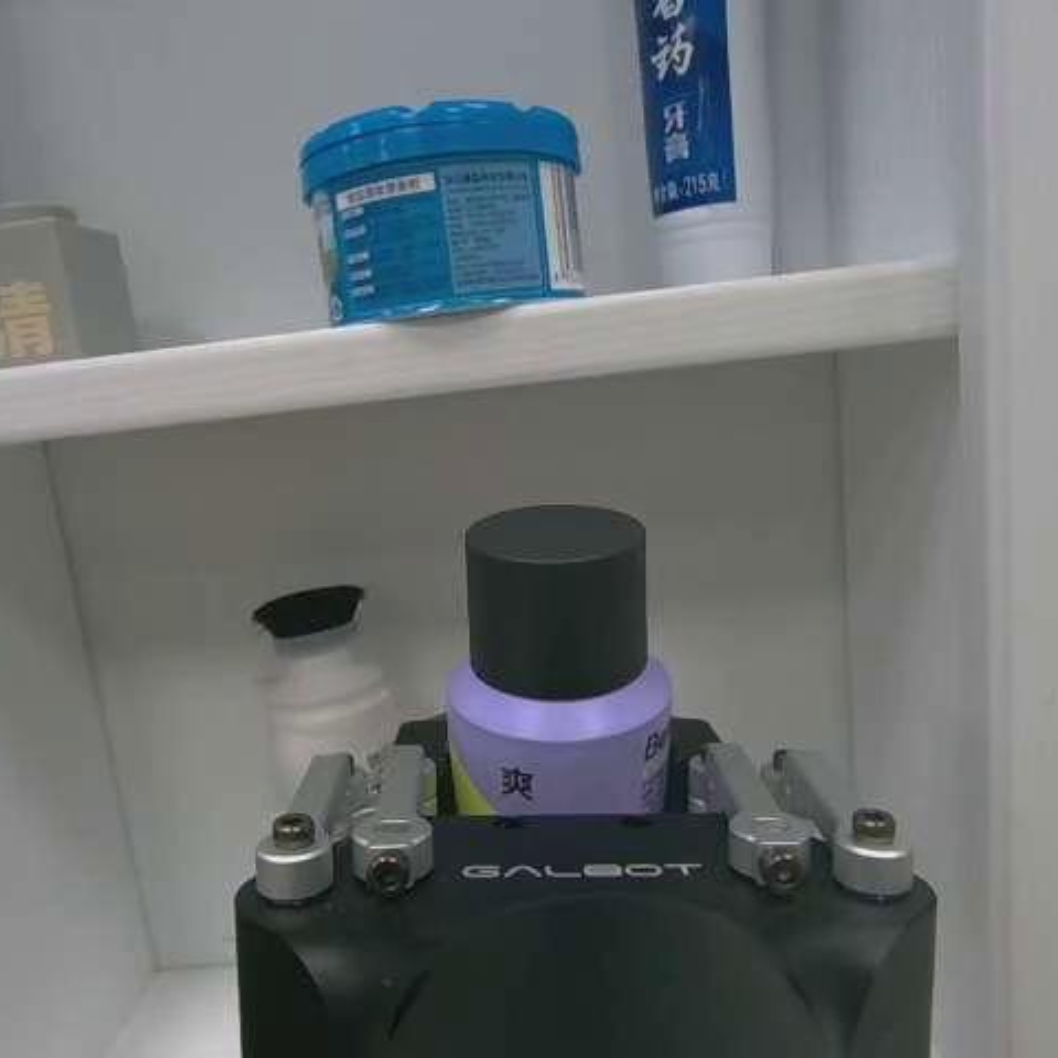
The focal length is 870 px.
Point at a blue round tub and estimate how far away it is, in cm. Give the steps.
Pixel: (444, 210)
Opposite edges: (316, 223), (576, 190)
Size in the image = sqrt((576 - 316)**2 + (223 - 190)**2) = 262 px
Real size ~ 6.1 cm
Distance from the camera = focal length * real size / size in the image = 870 * 6.1 / 262 = 20.3 cm
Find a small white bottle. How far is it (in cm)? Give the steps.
Pixel: (325, 686)
Opposite edges: (264, 697), (385, 675)
Size in the image = sqrt((385 - 264)**2 + (697 - 675)**2) = 123 px
Real size ~ 4.1 cm
Distance from the camera = focal length * real size / size in the image = 870 * 4.1 / 123 = 29.0 cm
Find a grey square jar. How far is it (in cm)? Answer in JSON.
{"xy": [38, 285], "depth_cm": 23.3}
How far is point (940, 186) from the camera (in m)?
0.18
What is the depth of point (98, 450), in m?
0.28
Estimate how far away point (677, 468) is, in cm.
28.1
